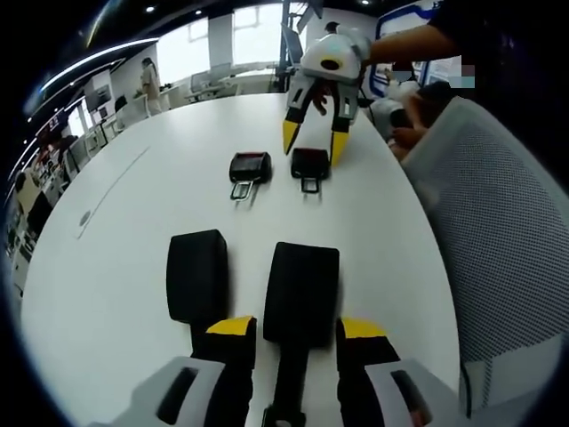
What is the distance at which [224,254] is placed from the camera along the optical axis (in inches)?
6.23

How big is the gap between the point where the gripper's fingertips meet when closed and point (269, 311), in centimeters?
1.9

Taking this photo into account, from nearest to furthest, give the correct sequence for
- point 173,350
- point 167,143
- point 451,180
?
point 173,350 → point 451,180 → point 167,143

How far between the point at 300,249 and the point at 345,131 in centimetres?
18.5

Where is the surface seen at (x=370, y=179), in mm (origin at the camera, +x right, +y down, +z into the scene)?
(115, -70, 255)

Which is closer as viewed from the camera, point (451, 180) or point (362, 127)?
point (451, 180)

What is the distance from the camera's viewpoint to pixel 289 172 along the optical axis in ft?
0.847

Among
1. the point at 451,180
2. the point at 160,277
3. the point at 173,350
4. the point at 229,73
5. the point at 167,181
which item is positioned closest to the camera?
the point at 173,350

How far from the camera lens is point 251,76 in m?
1.544

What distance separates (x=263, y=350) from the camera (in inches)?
4.85

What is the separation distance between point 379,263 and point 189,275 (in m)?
0.174

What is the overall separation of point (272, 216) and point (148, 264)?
154 millimetres

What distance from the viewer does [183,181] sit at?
24.9 centimetres

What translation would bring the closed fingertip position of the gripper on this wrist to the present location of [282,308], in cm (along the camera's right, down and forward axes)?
(-1.0, -0.3, 0.4)

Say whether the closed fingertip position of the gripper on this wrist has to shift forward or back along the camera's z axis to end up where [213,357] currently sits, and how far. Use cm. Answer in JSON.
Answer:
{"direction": "back", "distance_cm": 5.4}

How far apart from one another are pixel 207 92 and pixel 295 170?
145.47 inches

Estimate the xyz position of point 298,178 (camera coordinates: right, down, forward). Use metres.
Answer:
(0.008, -0.064, 0.245)

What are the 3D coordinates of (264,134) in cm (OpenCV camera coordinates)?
(-5.4, -18.1, 33.7)

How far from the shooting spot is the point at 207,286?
12.8cm

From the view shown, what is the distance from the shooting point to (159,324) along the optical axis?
4.96 inches

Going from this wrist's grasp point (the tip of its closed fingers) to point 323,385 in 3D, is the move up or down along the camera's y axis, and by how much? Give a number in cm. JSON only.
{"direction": "down", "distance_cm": 6.4}

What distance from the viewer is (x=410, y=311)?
0.458 ft

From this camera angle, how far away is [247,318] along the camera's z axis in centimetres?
10.2

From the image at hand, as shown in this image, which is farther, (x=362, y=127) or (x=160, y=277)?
(x=362, y=127)

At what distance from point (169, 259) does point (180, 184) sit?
15.4 cm

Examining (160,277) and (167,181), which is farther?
(167,181)

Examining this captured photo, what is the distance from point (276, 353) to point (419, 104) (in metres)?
1.138
